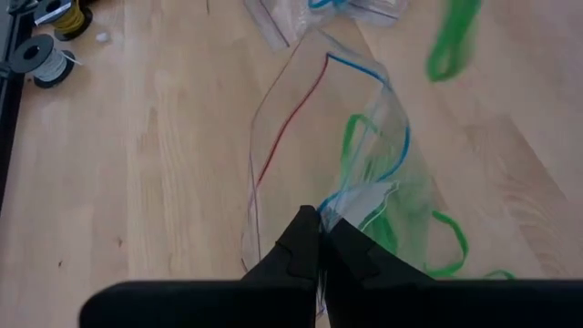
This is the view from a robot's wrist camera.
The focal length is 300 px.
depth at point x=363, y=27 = 335 millimeters
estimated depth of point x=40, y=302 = 296 millimeters
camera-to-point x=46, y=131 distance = 386 millimeters
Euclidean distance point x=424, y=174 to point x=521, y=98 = 115 millimeters
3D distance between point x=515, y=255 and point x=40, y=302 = 439 millimeters
